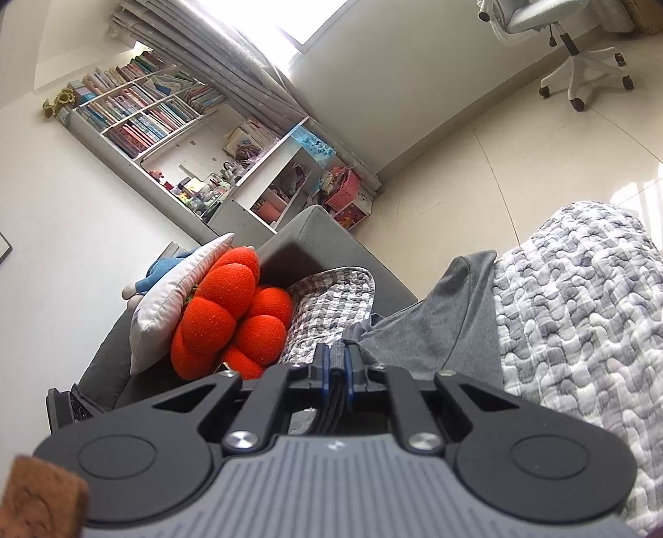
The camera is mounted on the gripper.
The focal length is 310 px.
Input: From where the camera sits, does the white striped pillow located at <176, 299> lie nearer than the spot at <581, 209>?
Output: No.
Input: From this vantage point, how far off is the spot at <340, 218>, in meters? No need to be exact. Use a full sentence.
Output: In this image, the depth of the spot at <340, 218> is roughly 2.06 m.
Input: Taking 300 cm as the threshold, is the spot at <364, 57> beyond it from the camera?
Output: No.
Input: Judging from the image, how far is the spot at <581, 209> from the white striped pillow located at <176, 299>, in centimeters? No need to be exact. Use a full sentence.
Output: The vector from the spot at <581, 209> to the white striped pillow located at <176, 299> has a length of 80 cm.
